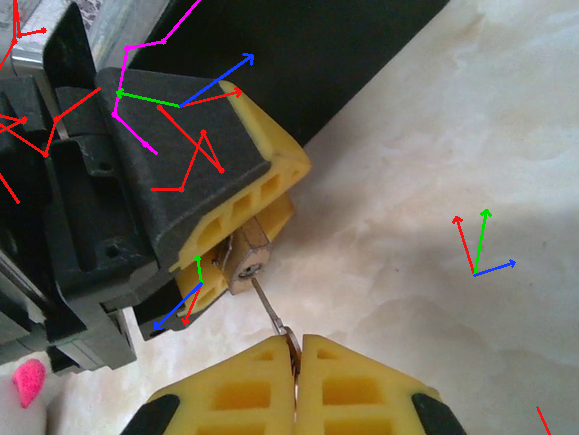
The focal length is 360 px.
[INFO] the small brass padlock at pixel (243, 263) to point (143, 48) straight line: 8.3 centimeters
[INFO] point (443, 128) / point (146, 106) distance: 10.0 centimeters
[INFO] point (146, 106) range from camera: 9.7 centimeters
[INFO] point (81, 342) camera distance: 9.3 centimeters
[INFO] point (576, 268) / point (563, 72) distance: 6.0 centimeters
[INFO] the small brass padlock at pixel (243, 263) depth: 11.2 centimeters
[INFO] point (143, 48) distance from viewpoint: 12.4 centimeters
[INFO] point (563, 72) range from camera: 10.7 centimeters
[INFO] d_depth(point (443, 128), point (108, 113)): 3.3 centimeters
